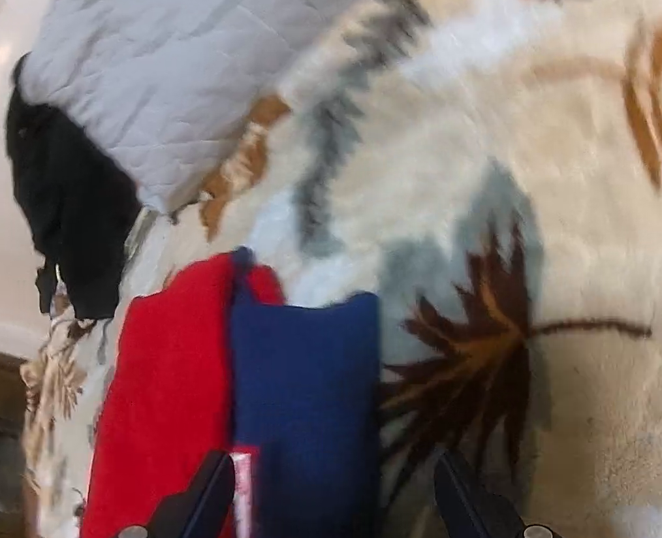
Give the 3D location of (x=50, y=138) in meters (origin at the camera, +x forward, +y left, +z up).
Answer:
(0.527, 0.458, 0.246)

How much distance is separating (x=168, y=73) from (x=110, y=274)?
1.043 ft

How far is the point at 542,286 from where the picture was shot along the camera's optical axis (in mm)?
124

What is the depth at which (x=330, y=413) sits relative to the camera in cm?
14.0

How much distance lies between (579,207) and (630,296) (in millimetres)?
36

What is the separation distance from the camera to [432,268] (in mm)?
161

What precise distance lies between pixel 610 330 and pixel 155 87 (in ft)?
1.199

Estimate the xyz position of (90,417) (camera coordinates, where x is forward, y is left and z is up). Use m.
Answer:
(0.424, 0.314, -0.177)

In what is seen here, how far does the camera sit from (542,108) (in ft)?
0.445

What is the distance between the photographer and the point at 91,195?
1.601ft

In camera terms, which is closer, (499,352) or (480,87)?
(499,352)

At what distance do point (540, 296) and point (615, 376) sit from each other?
3.8 cm

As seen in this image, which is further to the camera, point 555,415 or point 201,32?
point 201,32

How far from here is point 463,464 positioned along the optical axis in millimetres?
94

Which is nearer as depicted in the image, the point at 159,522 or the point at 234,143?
the point at 159,522

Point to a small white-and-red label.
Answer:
[243,500]

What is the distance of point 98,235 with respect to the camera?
1.653 ft

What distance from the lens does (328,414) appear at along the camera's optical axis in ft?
0.461
